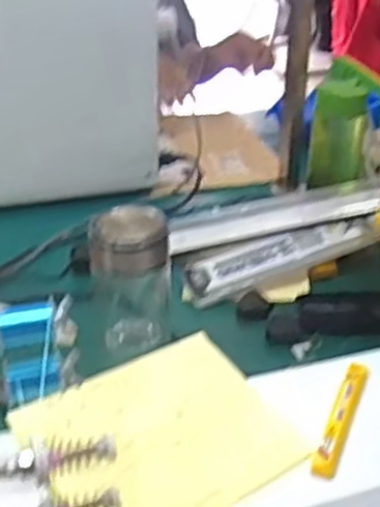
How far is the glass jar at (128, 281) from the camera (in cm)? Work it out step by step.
Edge pixels: (122, 205), (138, 354)
True size across the view ≈ 14.0 cm
Apparent size = √((138 − 122)² + (354 − 205)²) = 150 px
Focal length ≈ 730 px
Distance = focal length × true size ÷ apparent size = 730 × 14.0 ÷ 150 = 68.1 cm
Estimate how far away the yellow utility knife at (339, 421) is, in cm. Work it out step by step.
Edge pixels: (359, 362), (319, 477)
True size across the view ≈ 8.3 cm
Apparent size = √((359 − 319)² + (477 − 362)²) = 122 px
Distance = focal length × true size ÷ apparent size = 730 × 8.3 ÷ 122 = 49.7 cm
